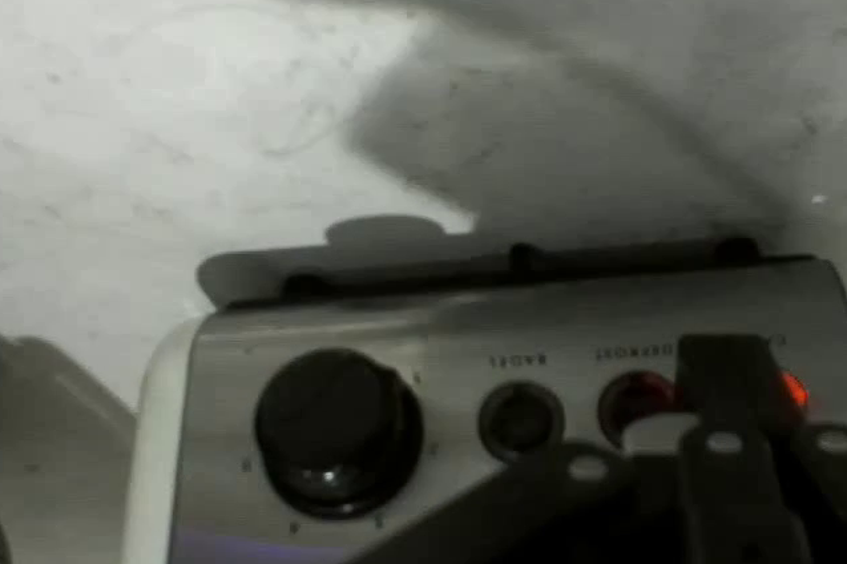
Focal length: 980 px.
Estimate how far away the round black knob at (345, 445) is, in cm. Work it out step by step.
True size: about 3.1 cm
Opposite edges: (304, 353), (373, 508)
Apparent size = sqrt((373 - 304)^2 + (508 - 353)^2) = 170 px
Distance = focal length * true size / apparent size = 980 * 3.1 / 170 = 17.9 cm
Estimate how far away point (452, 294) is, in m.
0.206
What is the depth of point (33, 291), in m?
0.238
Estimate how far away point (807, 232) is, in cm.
23.1
